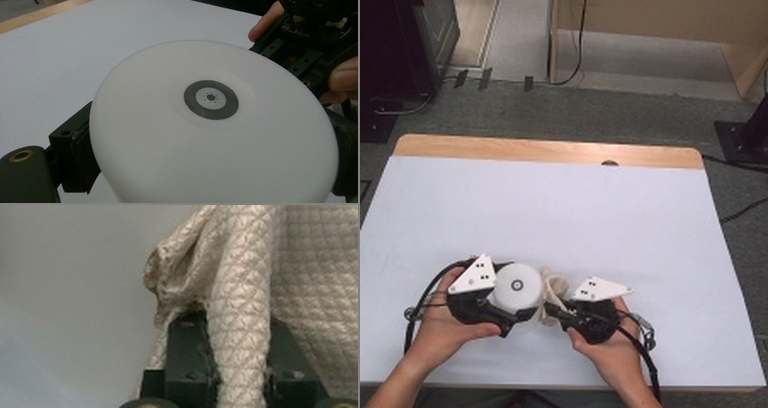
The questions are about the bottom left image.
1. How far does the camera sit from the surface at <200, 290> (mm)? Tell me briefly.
96 millimeters or so.
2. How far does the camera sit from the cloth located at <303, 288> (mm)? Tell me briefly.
99 millimeters or so.
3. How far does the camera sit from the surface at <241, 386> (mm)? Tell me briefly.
76 millimeters or so.
